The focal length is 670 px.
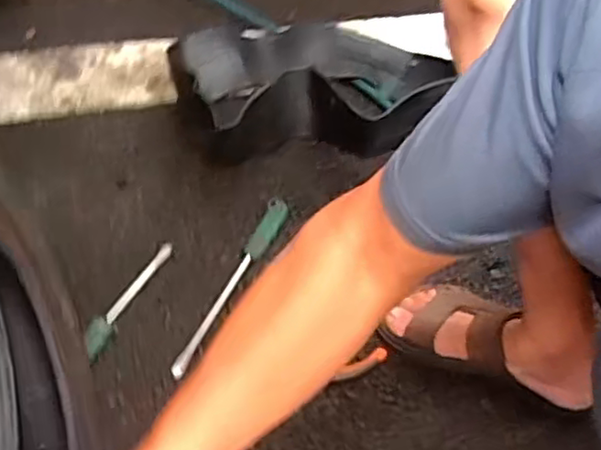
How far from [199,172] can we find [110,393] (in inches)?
13.48

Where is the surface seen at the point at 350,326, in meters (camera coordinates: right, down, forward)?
(0.033, 0.067, 0.436)

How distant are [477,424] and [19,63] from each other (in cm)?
84.0

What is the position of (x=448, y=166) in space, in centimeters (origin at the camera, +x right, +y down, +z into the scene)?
(7.6, -3.0, 34.1)

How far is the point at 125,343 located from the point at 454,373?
0.377m

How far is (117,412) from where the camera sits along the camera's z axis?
0.735 meters

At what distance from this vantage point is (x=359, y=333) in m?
0.441

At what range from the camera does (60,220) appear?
34.23 inches

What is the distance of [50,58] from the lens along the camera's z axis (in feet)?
3.452

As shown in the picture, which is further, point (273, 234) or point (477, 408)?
point (273, 234)

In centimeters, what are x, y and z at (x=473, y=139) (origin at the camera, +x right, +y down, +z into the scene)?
(8.6, -4.3, 32.9)

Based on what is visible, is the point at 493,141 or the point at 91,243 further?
the point at 91,243

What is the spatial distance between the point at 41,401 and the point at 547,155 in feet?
1.881

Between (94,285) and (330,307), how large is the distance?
1.537 ft

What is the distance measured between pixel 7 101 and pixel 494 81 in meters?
0.869

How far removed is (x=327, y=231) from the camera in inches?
16.92

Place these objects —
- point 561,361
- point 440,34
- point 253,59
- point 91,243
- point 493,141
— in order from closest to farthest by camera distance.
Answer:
point 493,141, point 561,361, point 91,243, point 253,59, point 440,34

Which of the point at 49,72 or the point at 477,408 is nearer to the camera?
the point at 477,408

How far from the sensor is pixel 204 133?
0.991 m

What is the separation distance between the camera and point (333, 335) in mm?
435

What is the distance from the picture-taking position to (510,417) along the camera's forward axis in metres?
0.737

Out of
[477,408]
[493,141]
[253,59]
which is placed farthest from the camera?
[253,59]

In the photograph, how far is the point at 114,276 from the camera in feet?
2.721
